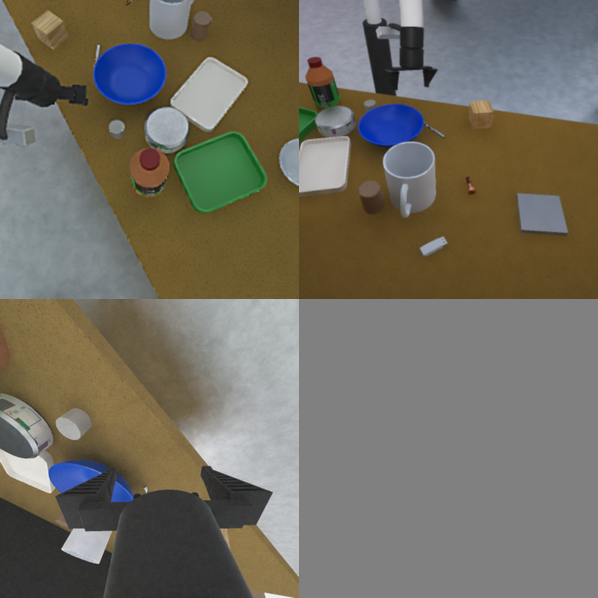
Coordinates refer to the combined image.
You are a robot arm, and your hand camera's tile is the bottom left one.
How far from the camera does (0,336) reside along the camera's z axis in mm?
125

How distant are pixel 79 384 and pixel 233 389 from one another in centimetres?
72.4

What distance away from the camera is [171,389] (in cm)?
71.8

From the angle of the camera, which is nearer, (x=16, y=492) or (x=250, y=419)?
(x=16, y=492)

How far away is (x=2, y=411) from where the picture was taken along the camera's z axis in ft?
0.491

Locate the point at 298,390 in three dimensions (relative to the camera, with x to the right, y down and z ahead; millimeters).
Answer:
(643, -252, 596)

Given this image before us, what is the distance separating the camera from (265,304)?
0.469 m

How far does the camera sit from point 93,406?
0.154 meters

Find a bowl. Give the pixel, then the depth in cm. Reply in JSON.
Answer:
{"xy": [80, 474], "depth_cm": 25.0}

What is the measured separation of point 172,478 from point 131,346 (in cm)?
68.3

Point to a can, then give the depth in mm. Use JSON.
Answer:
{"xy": [22, 428], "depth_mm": 159}

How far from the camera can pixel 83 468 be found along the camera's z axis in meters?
0.236

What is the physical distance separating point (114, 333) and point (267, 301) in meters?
0.572

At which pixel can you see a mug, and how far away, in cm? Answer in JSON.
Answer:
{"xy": [87, 544], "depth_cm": 28.4}

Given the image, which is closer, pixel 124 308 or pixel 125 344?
pixel 124 308

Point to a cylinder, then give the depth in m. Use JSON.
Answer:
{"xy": [73, 424], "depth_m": 0.146}

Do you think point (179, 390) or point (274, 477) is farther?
point (274, 477)

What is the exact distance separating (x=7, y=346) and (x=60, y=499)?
6.24 inches

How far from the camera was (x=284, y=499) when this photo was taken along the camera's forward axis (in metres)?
1.036

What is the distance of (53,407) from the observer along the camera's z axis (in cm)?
16.9

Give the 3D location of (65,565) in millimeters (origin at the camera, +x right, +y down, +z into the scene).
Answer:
(-343, 482, 568)

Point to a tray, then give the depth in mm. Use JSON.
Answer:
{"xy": [29, 469], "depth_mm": 292}
